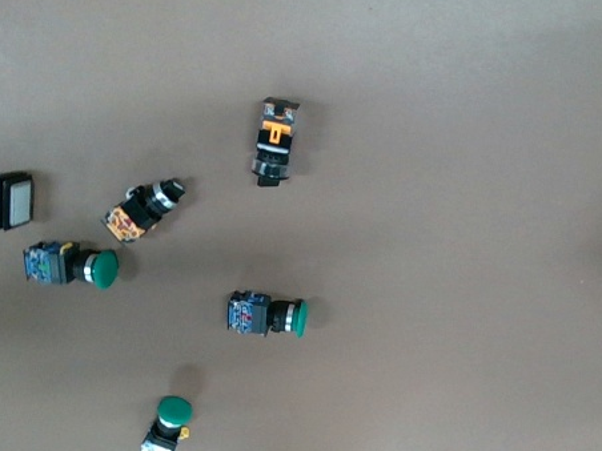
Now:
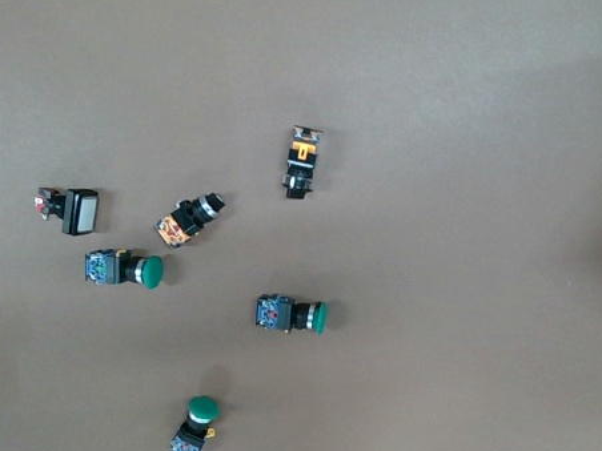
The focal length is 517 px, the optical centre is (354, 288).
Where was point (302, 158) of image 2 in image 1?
[275, 142]
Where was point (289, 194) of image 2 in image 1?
[261, 182]
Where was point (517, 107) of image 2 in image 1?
[538, 75]
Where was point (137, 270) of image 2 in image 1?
[87, 268]
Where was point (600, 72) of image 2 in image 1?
out of view
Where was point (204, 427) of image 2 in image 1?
[176, 430]
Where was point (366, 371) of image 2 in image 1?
[352, 371]
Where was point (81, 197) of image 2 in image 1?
[11, 185]
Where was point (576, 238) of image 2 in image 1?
[594, 231]
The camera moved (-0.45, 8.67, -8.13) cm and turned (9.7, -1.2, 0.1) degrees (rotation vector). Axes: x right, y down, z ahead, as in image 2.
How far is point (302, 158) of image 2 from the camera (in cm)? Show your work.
Same point in image 1: (275, 142)
Lens distortion: small
Without the rotation = (275, 142) rotated by (-9.7, 1.2, -0.1) degrees = (288, 233)
Disparity in y = 233 - 158 = 75 px
Pixels from centre = 233 - 288 = -55 px
Depth = (focal length * move down - pixels from centre * move ahead) / disparity = (517 * 8.67 - (-55) * (-8.13)) / 75 = (4482.39 - 447.15) / 75 = 4035.24 / 75 = 53.8 cm
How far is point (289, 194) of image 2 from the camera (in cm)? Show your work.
Same point in image 1: (261, 182)
Lens distortion: small
Without the rotation = (261, 182) rotated by (-9.7, 1.2, -0.1) degrees = (274, 271)
Disparity in y = 271 - 194 = 77 px
Pixels from centre = 271 - 288 = -17 px
Depth = (focal length * move down - pixels from centre * move ahead) / disparity = (517 * 8.67 - (-17) * (-8.13)) / 77 = (4482.39 - 138.21) / 77 = 4344.18 / 77 = 56.4 cm
